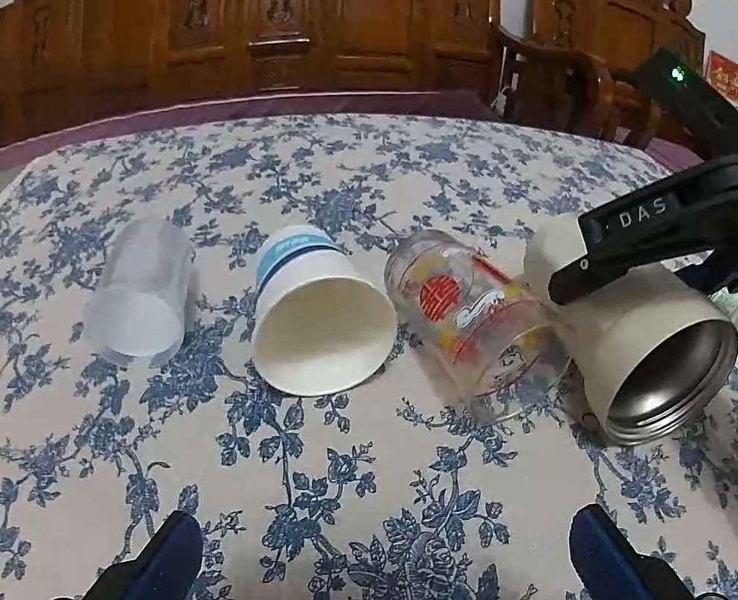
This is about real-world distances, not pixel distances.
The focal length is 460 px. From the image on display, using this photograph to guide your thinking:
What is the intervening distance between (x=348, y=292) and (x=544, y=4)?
4.568 feet

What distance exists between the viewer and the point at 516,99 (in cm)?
102.5

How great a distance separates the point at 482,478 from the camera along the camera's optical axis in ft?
0.666

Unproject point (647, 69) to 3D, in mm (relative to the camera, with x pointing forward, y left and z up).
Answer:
(182, -137, 126)

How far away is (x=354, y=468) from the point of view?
204 mm

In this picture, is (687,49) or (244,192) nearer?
(244,192)

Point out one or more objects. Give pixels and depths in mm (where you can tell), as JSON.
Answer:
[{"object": "frosted plastic cup", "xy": [137, 301], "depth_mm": 240}, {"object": "white paper cup", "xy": [312, 322], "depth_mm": 220}, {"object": "cream steel-lined cup", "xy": [635, 331], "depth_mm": 187}, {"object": "printed glass", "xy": [478, 322]}]

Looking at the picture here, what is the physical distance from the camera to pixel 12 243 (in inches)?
14.06

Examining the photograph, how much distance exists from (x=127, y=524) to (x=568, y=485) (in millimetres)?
216

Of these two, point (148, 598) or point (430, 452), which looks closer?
point (148, 598)

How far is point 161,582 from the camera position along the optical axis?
0.261 feet

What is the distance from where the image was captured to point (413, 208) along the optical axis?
1.324 feet

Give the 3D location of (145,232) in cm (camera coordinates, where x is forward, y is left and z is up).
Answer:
(26.3, 13.9, 4.7)

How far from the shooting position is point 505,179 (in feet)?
1.576

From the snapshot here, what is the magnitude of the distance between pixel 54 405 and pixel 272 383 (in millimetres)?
138

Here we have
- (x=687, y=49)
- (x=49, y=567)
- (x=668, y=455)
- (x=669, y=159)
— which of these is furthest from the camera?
(x=687, y=49)

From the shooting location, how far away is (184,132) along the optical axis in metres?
0.563

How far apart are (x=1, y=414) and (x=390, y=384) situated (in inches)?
9.56
